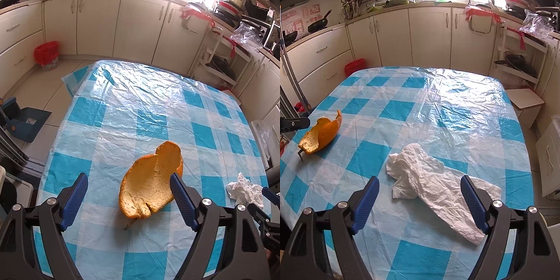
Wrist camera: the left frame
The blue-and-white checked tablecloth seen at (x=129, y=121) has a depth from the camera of 21.8 cm.
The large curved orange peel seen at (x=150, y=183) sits 14.9 cm from the camera.
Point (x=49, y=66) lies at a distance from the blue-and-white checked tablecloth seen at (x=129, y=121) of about 120.6 cm.
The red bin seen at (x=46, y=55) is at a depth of 75.2 cm.
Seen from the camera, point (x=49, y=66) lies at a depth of 86.1 cm.
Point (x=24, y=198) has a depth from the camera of 27.6 cm.
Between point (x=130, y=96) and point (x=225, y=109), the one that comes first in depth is point (x=130, y=96).
